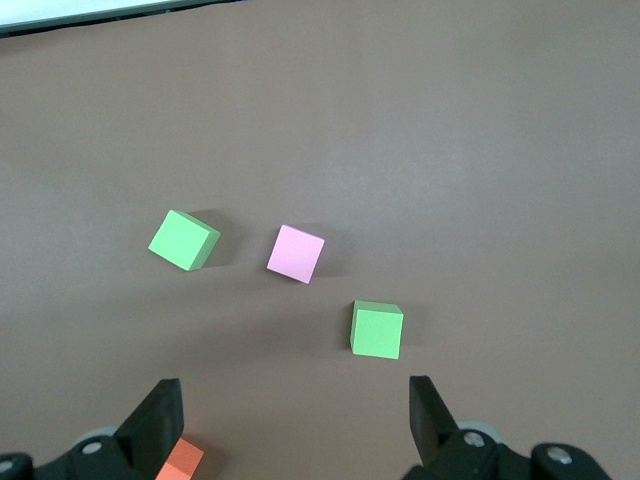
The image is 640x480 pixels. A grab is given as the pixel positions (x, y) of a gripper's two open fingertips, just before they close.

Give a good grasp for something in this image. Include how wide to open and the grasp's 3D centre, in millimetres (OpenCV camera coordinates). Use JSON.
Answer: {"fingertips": [[345, 324], [404, 330]], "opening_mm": 80, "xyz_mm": [72, 118, 530]}

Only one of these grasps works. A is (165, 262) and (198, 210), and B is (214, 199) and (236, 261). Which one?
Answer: A

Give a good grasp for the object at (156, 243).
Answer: [[179, 208], [197, 271]]

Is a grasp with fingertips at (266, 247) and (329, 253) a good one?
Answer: Yes

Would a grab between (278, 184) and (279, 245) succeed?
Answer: No

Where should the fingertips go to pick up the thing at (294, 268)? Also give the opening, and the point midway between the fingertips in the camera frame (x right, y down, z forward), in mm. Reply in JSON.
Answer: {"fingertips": [[270, 242], [324, 262]], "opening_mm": 78, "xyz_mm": [-34, 15, 527]}

